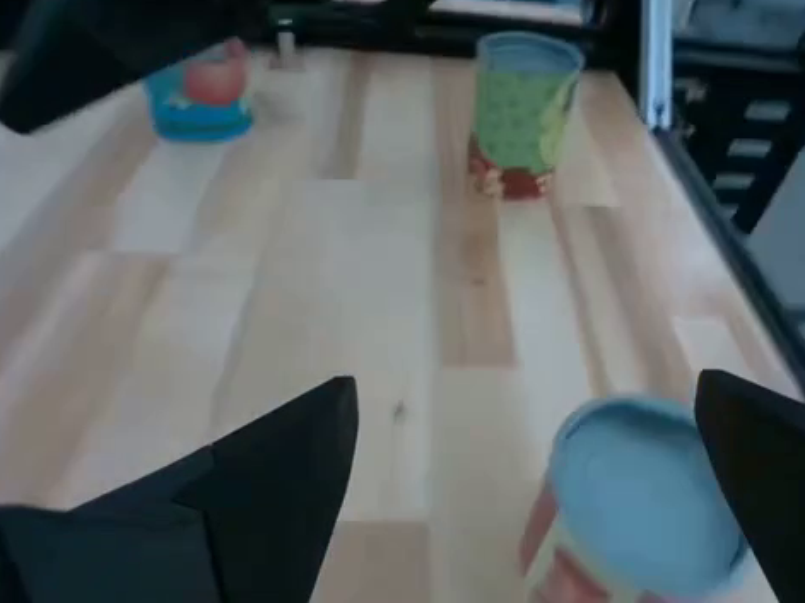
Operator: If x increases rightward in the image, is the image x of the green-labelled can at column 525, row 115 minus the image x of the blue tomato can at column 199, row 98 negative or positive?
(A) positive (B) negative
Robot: (A) positive
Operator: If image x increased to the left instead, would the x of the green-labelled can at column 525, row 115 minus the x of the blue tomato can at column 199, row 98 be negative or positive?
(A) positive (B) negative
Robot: (B) negative
